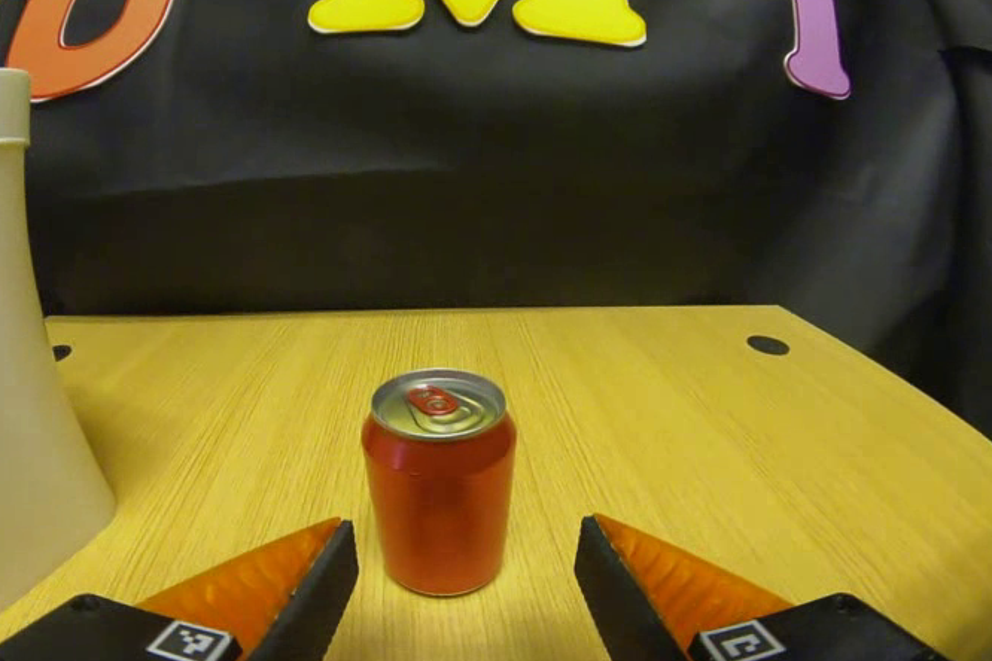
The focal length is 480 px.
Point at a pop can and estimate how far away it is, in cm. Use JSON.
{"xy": [438, 483], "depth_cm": 16.1}
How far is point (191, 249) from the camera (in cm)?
44.5
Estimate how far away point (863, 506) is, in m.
0.212
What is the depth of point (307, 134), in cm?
40.1
